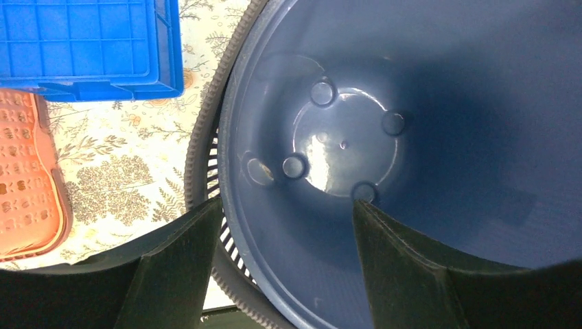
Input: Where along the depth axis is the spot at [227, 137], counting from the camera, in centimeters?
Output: 14.3
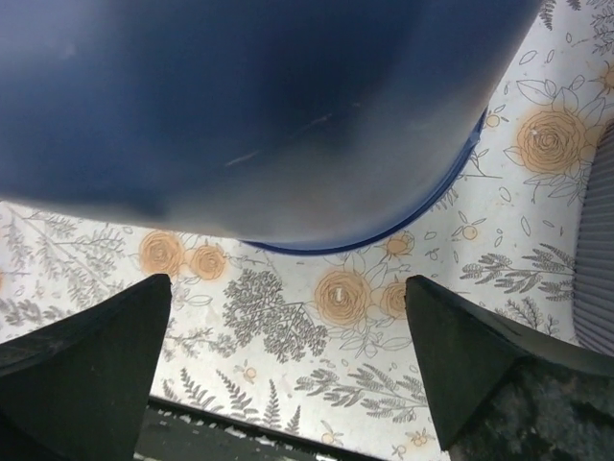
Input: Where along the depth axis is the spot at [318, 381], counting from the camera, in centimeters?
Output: 30.2
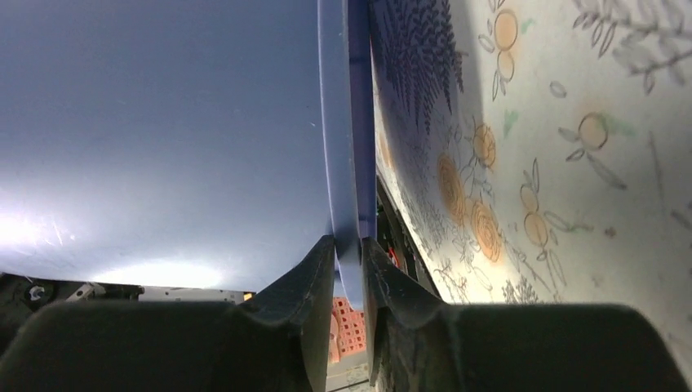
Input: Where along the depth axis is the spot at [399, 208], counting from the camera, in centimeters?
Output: 38.4
